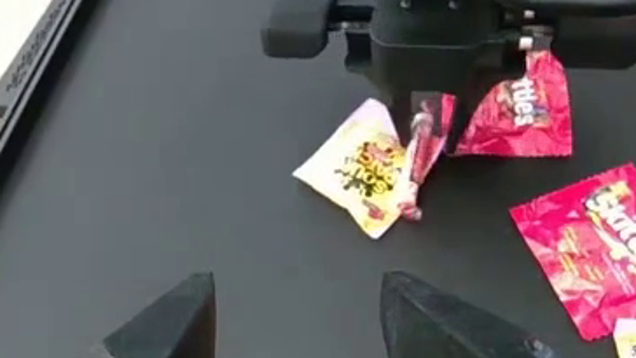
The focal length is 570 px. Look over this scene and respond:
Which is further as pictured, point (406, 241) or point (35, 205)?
point (35, 205)

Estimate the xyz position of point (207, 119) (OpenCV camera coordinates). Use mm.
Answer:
(-89, -47, 448)

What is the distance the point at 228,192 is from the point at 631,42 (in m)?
0.253

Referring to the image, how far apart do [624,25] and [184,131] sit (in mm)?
299

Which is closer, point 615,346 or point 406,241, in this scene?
point 615,346

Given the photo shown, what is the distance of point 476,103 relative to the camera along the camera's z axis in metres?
0.333

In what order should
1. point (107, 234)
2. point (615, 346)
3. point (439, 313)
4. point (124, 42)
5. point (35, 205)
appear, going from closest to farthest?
point (439, 313), point (615, 346), point (107, 234), point (35, 205), point (124, 42)

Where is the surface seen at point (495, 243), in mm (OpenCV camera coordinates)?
(101, 38, 342)

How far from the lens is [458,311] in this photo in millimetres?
87

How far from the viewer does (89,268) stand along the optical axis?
39.8 cm

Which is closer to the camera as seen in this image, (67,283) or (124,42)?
(67,283)

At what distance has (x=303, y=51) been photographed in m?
0.316

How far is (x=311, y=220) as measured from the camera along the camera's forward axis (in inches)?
14.85

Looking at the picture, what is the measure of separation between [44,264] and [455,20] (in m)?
0.337

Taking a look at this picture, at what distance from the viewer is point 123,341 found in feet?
0.238

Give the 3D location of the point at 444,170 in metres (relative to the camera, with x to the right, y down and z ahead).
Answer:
(0.079, -0.005, 0.375)

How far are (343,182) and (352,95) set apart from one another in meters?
0.080

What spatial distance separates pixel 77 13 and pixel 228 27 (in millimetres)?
173

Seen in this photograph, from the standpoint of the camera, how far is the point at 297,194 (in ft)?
1.282

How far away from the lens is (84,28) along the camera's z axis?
553mm

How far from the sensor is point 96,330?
369mm

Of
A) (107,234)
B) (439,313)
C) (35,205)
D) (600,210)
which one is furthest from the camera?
(35,205)

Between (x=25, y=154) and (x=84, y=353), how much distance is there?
0.690ft
